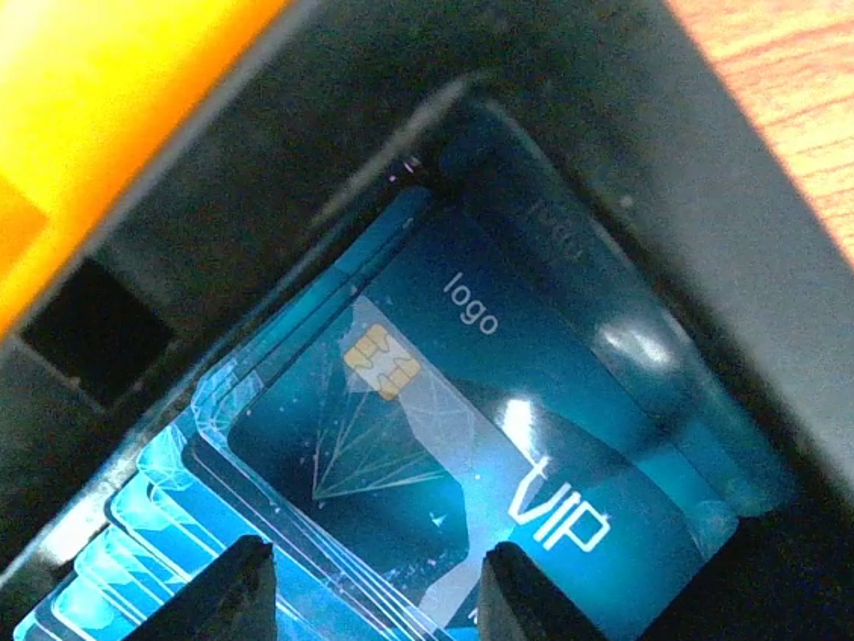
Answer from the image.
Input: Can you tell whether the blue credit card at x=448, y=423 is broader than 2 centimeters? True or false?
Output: True
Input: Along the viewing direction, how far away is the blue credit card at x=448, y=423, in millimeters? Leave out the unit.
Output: 102
